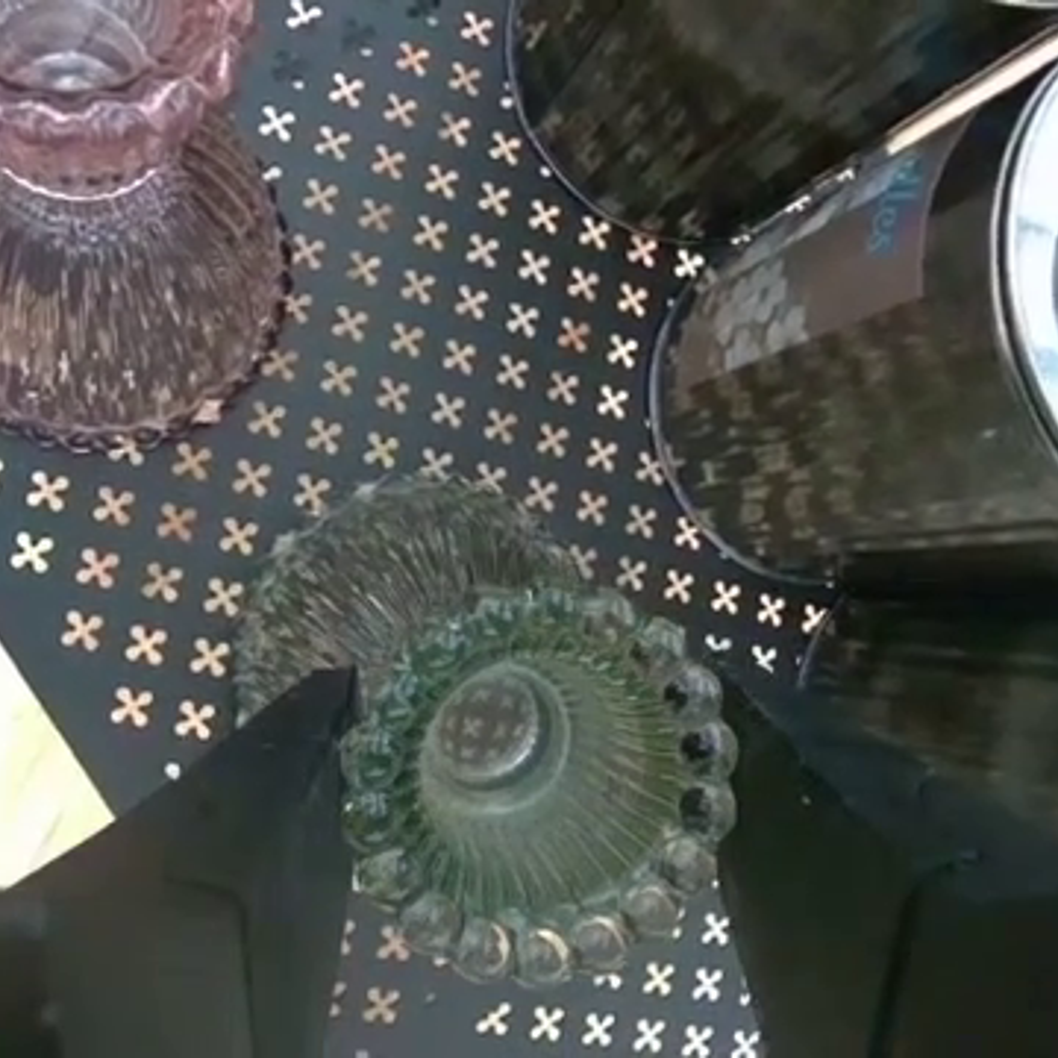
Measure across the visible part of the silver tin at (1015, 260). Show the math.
Physical span ~ 6.8 cm
Edge pixels: (1011, 91), (1025, 573)
Apparent span = sqrt((1025 - 1011)**2 + (573 - 91)**2) = 482 px
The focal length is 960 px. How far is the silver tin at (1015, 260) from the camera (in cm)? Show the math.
Depth = focal length * physical span / apparent span = 960 * 6.8 / 482 = 13.5 cm
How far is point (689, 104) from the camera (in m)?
0.159
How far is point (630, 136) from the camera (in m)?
0.175
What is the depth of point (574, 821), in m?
0.097
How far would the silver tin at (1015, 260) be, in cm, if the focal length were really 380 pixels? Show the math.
Depth = focal length * physical span / apparent span = 380 * 6.8 / 482 = 5.4 cm
